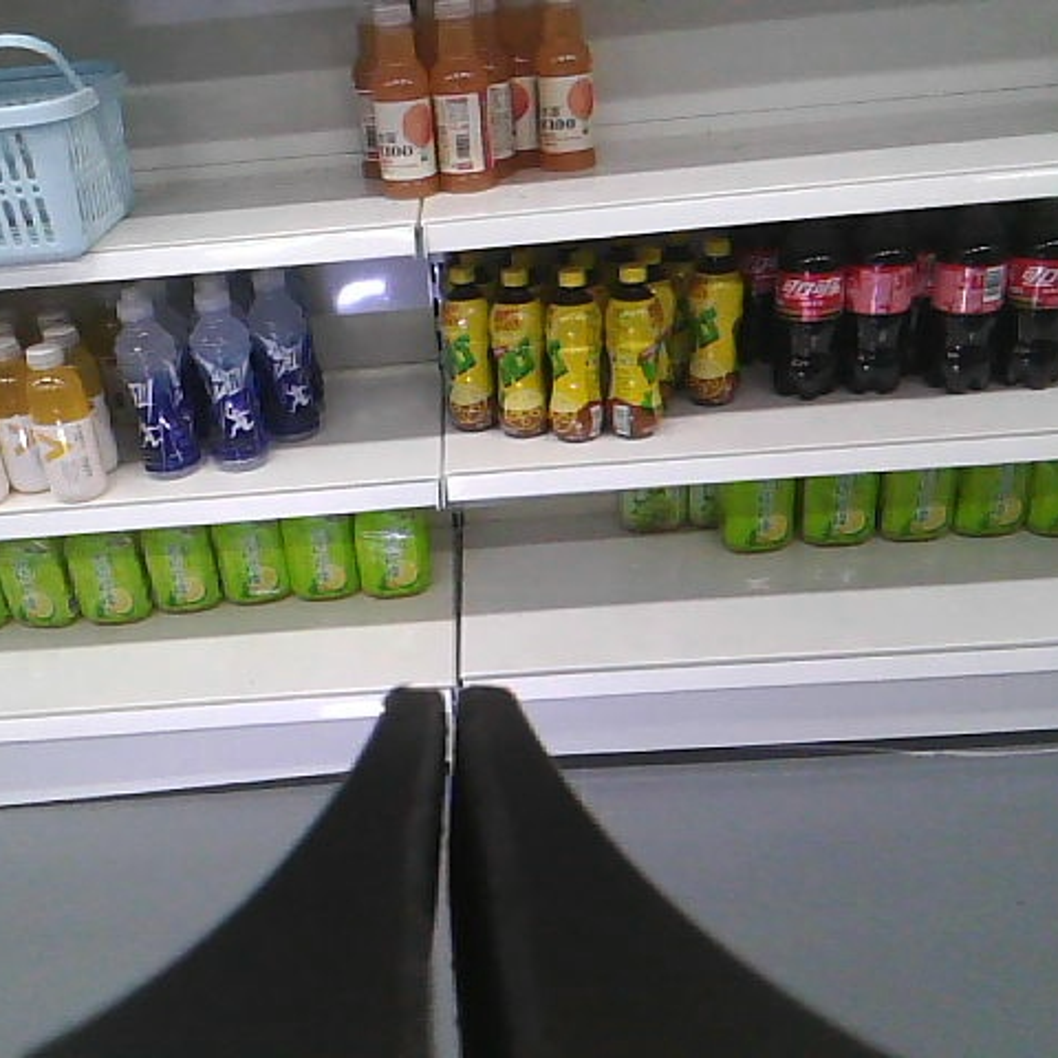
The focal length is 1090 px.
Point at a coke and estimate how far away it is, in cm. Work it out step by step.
Position in the image: (812, 254)
Edges: (774, 307), (840, 310)
Size in the image = sqrt((840 - 774)^2 + (310 - 307)^2) = 66 px
Real size ≈ 7.6 cm
Distance = focal length * real size / size in the image = 1090 * 7.6 / 66 = 125.5 cm
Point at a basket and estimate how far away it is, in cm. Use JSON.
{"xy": [14, 155], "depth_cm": 106.0}
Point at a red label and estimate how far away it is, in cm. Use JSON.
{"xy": [1041, 285], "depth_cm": 126.2}
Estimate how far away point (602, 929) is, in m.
0.073
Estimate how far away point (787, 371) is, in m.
1.355
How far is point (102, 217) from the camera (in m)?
1.180
